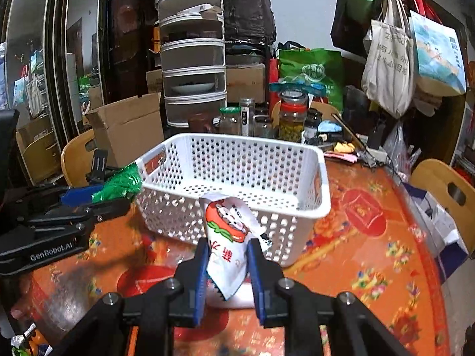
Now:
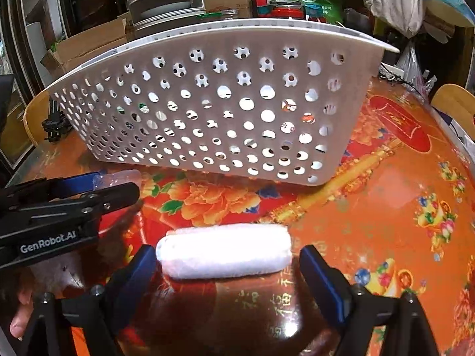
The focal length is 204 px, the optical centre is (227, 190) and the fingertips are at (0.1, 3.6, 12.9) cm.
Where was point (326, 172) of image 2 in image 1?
[293, 257]
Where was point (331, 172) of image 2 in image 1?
[297, 257]
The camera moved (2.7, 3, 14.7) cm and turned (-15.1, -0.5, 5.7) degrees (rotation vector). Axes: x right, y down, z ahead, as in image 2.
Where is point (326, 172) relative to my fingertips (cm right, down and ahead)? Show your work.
In image 1: (293, 257)
Lens distortion: small
With the camera's turn undone = (293, 257) rotated by (15.1, 0.5, -5.7) degrees = (295, 195)
Parallax in x = 295 - 326 = -31 px
Pixels from centre = 295 - 227 = 68 px
Depth = (focal length * move right - pixels from centre * move ahead) / parallax = (204 * 2.7 - 68 * 14.7) / (-31) = (550.8 - 999.6) / (-31) = -448.8 / (-31) = 14.5 cm
Right of the camera ~ 7.7 cm
Down from the camera ~ -1.4 cm
Offset = (right, down, depth) - fingertips = (7.7, -1.4, 14.5) - (0.1, 3.6, 12.9) = (7.6, -5.0, 1.6) cm
Would closing now pinch that exact spot? no
